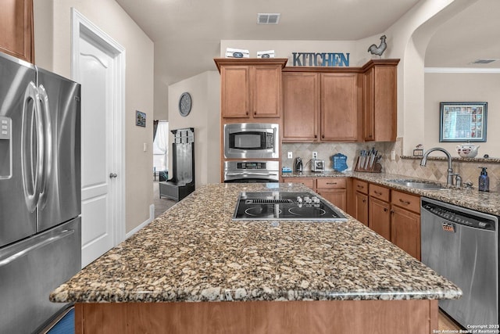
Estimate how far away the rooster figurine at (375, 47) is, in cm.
367.2
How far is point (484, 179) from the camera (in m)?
2.15
